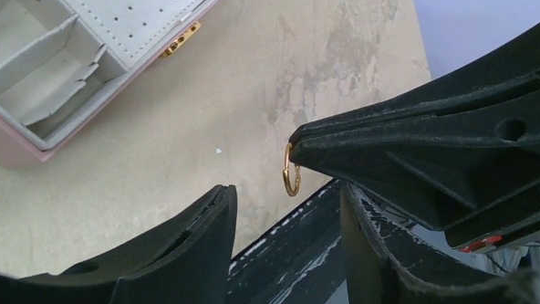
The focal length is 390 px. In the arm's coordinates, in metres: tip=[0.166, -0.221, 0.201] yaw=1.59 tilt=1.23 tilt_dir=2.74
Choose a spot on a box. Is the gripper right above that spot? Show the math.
Box: at (10, 94)
Spot straight below the gripper: (85, 199)
Gap right in the image ≈ -0.061 m
Gap up in the image ≈ 0.052 m
Image right, in the arm's axes = (cos(yaw), sin(yaw)) = (cos(1.59), sin(1.59)) = (-0.019, 1.000)
Image up, in the arm's axes = (-sin(yaw), cos(yaw)) = (-1.000, -0.019)
Move = gap right · image right + gap up · image up = -0.061 · (-0.019, 1.000) + 0.052 · (-1.000, -0.019) = (-0.051, -0.062) m
Goal = tip + move = (0.166, -0.221) + (-0.051, -0.062) = (0.115, -0.283) m
Distance to move = √((-0.051)² + (-0.062)²) = 0.080 m
Lined up (within 0.02 m)? 0.080 ≥ 0.02, so no
